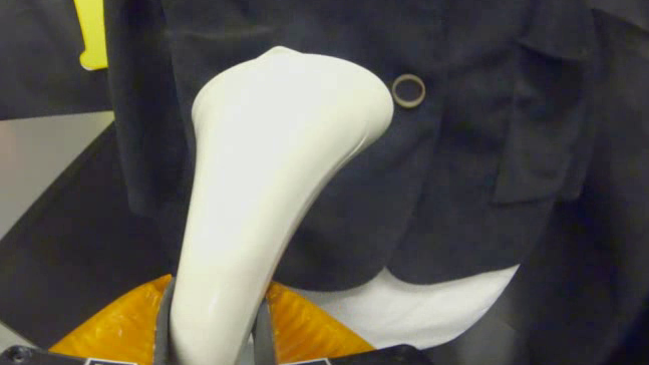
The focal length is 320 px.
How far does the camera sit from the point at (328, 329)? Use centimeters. 10.4
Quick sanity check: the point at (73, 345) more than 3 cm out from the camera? yes
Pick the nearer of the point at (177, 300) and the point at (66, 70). point at (177, 300)
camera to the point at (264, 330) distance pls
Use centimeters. 10.0
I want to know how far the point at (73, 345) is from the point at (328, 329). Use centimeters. 8.5
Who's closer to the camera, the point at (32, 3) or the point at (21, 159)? point at (21, 159)
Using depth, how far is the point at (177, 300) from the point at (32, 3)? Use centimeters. 79.8
